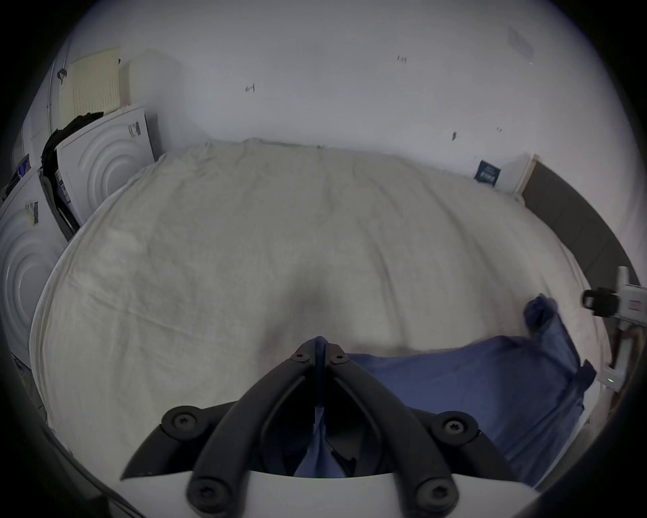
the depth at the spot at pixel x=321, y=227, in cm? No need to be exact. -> roughly 31 centimetres
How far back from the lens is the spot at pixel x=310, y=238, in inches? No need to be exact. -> roughly 11 inches
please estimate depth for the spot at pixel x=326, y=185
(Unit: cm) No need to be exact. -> roughly 42 centimetres
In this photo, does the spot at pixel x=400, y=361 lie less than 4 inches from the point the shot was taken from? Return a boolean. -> false
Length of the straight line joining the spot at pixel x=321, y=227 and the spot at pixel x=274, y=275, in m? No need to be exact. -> roughly 0.12 metres
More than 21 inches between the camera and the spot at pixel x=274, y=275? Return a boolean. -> false
